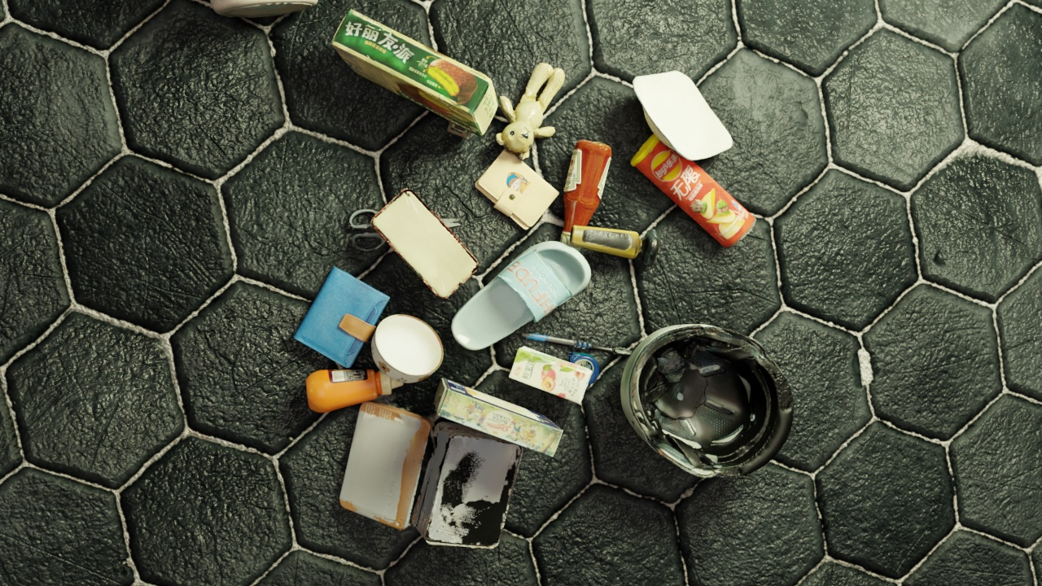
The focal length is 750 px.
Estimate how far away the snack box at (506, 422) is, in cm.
113.9
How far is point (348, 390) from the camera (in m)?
1.143
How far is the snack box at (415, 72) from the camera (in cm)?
111.7
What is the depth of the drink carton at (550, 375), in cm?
119.9
